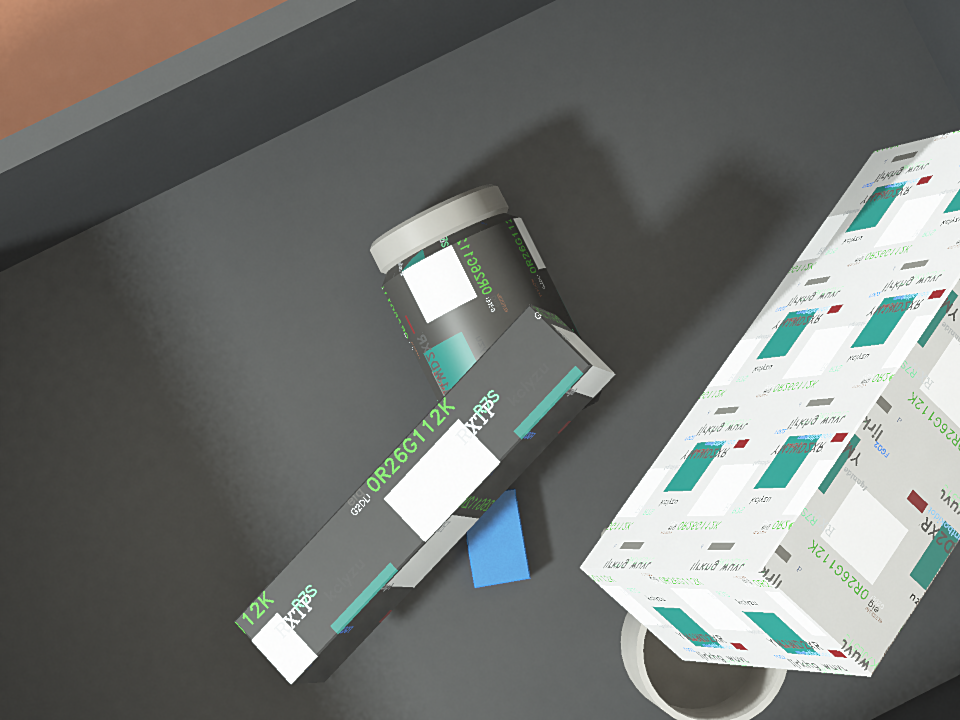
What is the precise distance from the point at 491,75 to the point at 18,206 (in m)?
0.259

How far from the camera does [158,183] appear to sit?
120.0 cm

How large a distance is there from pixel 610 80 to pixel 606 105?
0.012 metres

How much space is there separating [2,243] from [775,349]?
13.94 inches

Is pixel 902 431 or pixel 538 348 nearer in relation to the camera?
pixel 902 431

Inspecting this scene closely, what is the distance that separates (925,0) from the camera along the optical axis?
1.208 meters

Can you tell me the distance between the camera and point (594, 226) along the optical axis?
1.234 metres

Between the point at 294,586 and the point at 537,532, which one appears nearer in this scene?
the point at 294,586

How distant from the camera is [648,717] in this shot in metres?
1.219

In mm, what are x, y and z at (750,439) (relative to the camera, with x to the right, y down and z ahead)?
(107, 31, 1016)

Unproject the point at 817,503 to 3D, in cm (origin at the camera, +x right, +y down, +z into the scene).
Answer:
(12.4, 5.3, 94.1)

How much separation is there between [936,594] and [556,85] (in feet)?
0.999

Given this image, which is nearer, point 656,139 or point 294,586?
point 294,586

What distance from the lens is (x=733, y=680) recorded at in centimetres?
121.7

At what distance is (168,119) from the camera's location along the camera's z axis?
1.067 metres

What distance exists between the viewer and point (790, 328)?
106.3cm

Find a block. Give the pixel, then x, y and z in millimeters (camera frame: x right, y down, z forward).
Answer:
(498, 544), at (9, 87, 1207)

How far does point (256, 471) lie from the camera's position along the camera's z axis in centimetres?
122.2
